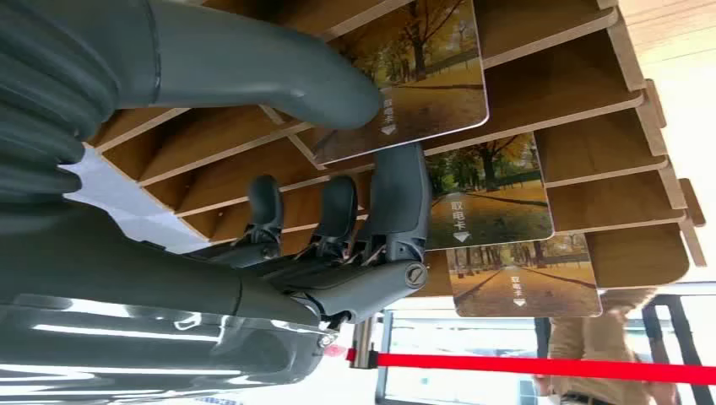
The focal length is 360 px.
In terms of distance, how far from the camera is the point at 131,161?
0.625 feet

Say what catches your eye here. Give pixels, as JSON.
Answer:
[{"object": "rack", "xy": [591, 101]}, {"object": "card", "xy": [405, 76]}]
